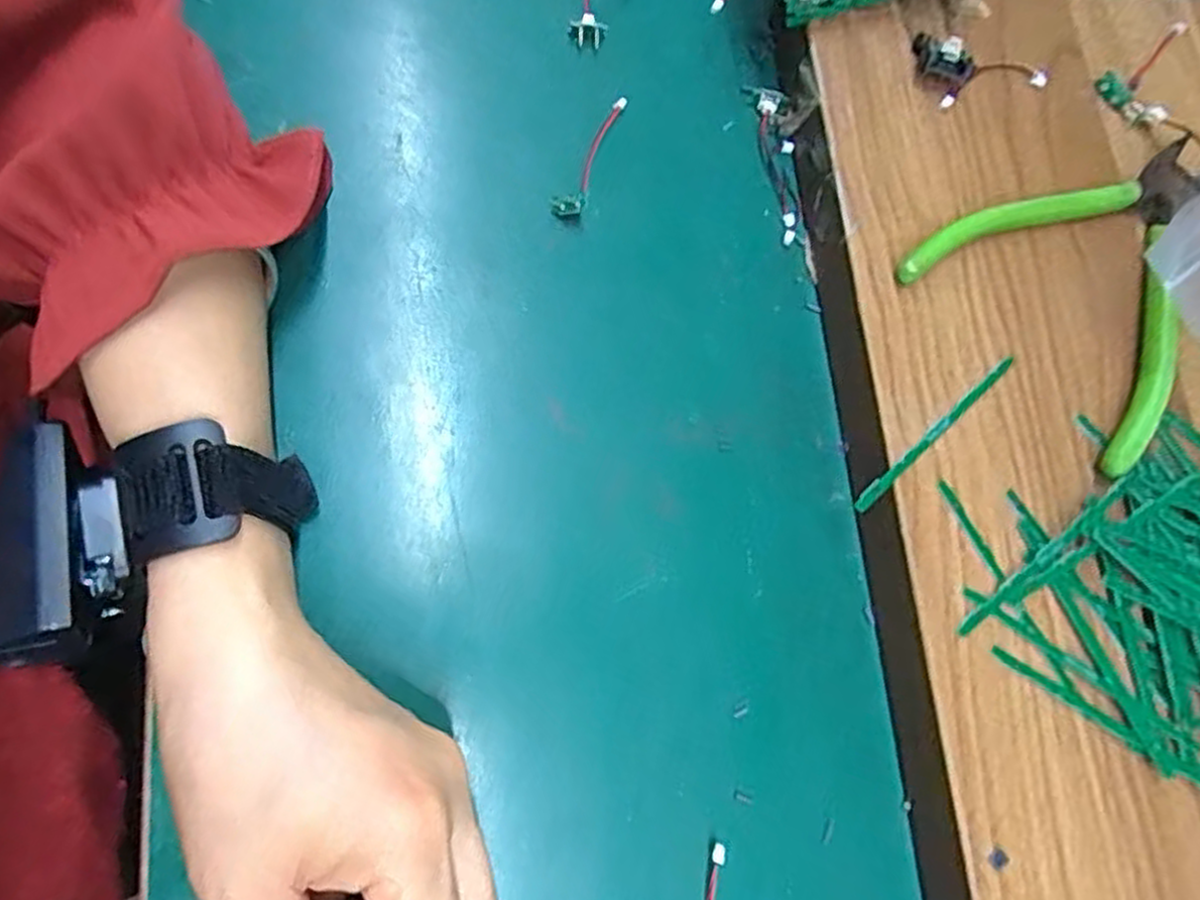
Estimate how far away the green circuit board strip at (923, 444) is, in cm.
26.9
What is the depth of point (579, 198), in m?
0.307
